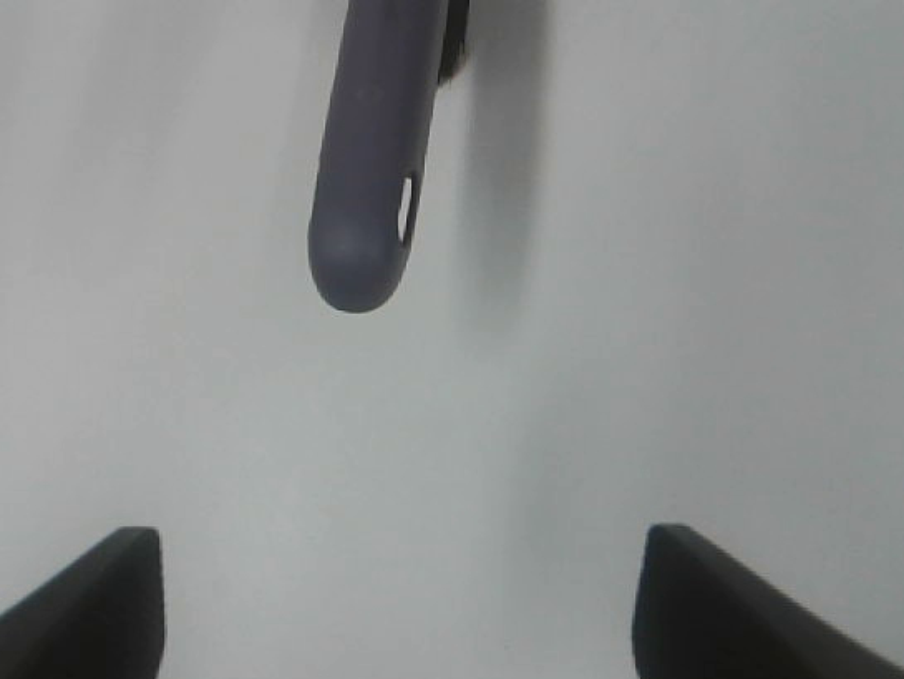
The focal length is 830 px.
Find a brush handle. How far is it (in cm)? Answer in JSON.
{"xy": [377, 125], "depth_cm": 22.8}
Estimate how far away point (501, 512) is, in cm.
34.7
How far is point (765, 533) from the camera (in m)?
0.337
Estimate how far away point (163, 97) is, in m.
0.382
